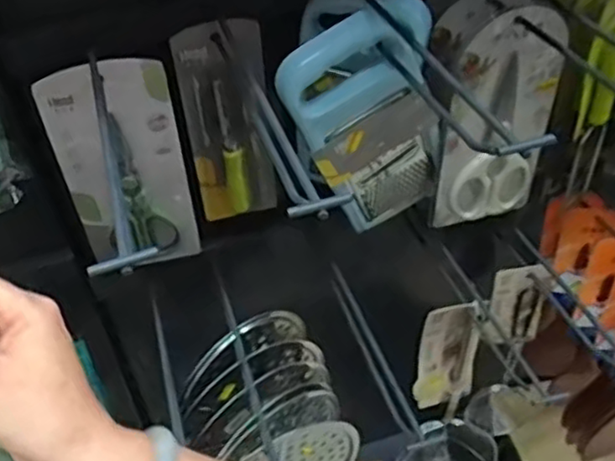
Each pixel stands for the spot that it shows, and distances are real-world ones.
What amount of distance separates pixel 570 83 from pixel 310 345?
1.427 ft

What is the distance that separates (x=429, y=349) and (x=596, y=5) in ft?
1.51

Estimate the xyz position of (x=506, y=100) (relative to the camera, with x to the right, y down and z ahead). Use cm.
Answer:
(20.1, -13.3, 68.7)

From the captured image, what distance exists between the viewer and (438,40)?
26.39 inches

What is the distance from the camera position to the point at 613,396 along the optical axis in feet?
3.54

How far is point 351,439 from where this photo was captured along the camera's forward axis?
0.78 meters

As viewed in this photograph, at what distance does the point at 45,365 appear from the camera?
1.094 ft

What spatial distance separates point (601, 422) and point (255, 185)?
70.8 cm

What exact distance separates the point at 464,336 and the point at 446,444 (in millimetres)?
328

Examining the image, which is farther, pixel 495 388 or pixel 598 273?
pixel 495 388

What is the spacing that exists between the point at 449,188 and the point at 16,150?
1.527 ft

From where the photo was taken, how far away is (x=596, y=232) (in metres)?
0.99

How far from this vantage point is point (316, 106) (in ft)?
1.99

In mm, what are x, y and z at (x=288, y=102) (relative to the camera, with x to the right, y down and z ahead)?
(-18, -116, 596)

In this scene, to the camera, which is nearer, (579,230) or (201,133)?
(201,133)

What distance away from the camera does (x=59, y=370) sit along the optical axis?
33.6cm

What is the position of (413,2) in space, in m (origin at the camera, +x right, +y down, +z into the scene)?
(0.099, -0.214, 0.617)

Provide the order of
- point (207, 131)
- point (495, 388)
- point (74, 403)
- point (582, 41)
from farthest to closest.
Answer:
1. point (495, 388)
2. point (207, 131)
3. point (582, 41)
4. point (74, 403)

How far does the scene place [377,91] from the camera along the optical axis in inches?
24.31

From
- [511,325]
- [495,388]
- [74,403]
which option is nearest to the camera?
[74,403]

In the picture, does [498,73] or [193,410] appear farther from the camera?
[193,410]

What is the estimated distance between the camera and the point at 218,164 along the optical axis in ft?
2.47

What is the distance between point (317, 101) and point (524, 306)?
0.47m
